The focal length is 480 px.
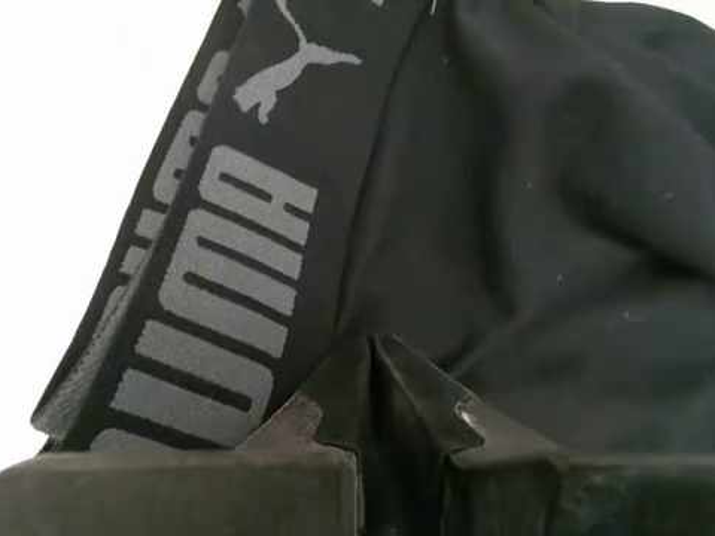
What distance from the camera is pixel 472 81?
0.490 ft

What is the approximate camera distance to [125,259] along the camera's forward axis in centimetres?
10.4

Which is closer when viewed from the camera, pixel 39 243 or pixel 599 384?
pixel 39 243

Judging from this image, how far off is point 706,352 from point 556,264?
0.061 m

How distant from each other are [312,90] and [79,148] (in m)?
0.060

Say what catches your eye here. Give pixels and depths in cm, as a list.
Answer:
- lettered waistband (215, 224): 10.7 cm

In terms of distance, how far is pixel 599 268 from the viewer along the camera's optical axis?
6.05 inches

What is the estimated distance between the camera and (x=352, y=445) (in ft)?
0.197

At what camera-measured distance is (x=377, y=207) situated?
0.132m

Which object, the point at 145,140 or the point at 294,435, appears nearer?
the point at 294,435

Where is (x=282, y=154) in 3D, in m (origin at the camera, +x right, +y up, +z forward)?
(-0.019, 0.028, 0.120)

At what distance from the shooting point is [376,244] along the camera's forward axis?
0.425ft

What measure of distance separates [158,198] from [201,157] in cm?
1.4

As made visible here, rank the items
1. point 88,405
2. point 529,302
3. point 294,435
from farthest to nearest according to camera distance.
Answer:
point 529,302 > point 88,405 > point 294,435

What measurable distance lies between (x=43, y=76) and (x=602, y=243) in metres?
0.163

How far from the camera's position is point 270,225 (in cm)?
11.3

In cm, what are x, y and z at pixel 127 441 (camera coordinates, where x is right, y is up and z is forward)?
(-4.5, -3.4, 9.0)

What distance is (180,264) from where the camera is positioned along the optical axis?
102 millimetres
